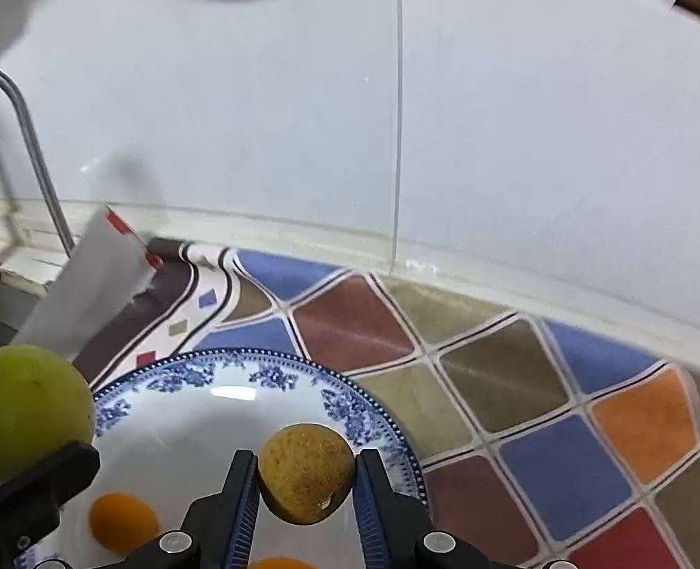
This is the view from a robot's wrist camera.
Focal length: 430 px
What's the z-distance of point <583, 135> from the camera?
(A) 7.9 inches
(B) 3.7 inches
A
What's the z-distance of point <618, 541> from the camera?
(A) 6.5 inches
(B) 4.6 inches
A
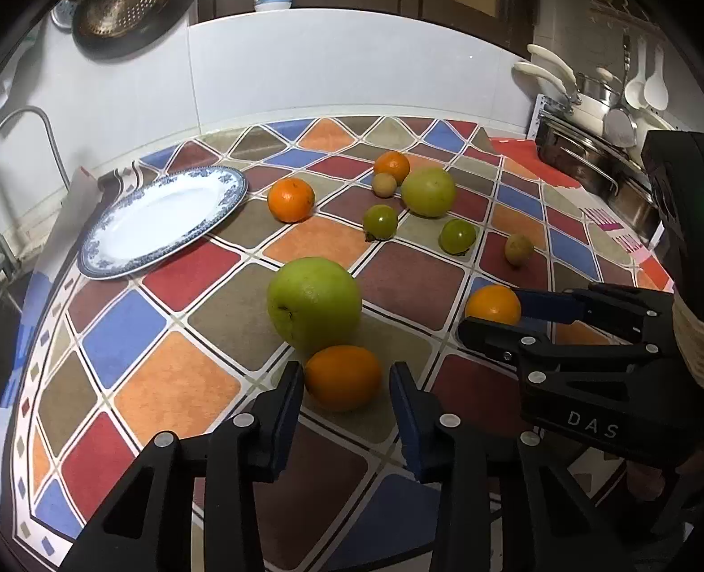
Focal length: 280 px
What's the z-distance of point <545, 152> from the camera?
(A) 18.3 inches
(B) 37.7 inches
A
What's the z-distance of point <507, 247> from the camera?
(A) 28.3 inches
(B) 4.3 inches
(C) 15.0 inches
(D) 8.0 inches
D
